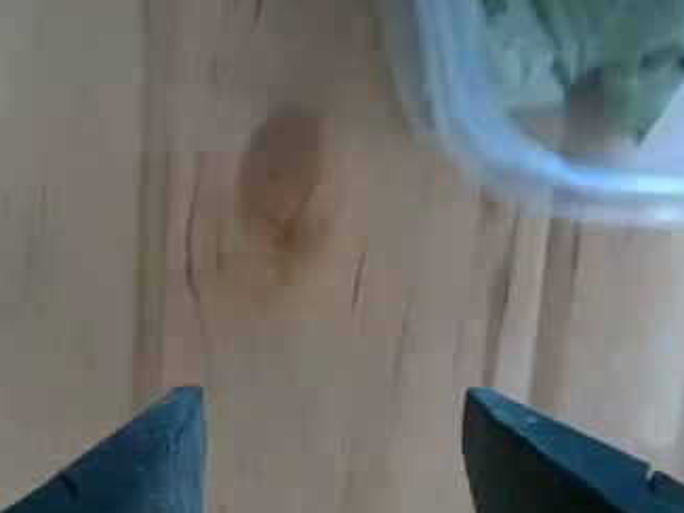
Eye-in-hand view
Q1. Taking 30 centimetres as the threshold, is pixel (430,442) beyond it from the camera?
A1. no

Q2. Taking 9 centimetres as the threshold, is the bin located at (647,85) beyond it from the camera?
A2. yes

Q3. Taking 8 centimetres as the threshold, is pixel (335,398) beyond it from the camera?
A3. yes

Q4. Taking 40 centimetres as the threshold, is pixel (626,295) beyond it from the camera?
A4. no

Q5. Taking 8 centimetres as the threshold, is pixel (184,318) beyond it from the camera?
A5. yes

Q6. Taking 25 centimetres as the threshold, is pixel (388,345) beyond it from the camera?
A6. no

